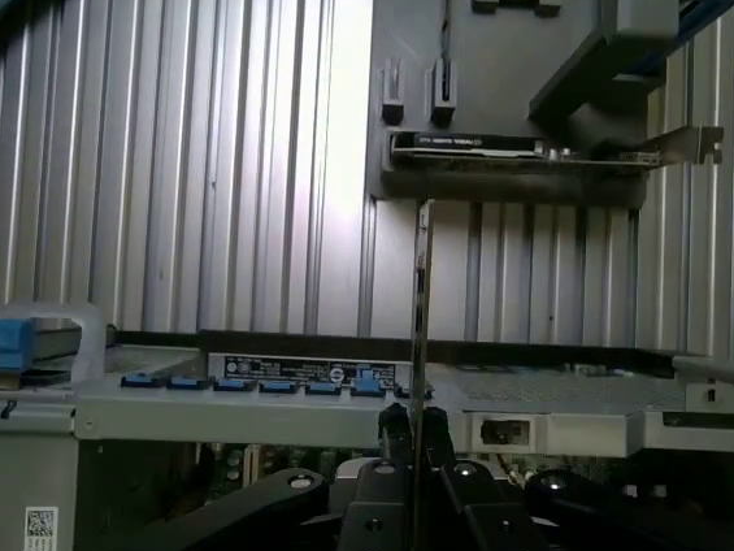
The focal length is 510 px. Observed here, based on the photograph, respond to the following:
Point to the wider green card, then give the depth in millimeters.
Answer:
(529, 148), 300 millimeters

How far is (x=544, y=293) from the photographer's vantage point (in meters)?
0.377

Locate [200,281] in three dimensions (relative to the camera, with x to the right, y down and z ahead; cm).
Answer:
(-12.0, 0.4, 37.0)

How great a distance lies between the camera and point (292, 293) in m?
0.373

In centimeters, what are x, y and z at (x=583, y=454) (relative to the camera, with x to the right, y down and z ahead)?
(8.8, 7.3, 20.5)

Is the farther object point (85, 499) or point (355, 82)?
point (355, 82)

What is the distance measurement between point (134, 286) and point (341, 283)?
5.85 inches

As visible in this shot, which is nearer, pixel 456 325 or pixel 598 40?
pixel 598 40

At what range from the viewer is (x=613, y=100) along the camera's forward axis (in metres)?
0.370

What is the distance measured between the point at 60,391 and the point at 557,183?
0.334 metres

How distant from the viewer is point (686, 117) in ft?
1.261

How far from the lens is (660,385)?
0.966 feet

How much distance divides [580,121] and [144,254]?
33.2 centimetres

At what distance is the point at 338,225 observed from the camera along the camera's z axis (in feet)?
1.234

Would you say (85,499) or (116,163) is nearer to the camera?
(85,499)

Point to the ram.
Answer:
[421, 304]

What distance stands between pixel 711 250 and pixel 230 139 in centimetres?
36.7

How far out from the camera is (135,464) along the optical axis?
10.22 inches

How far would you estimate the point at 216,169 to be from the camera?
0.375 m
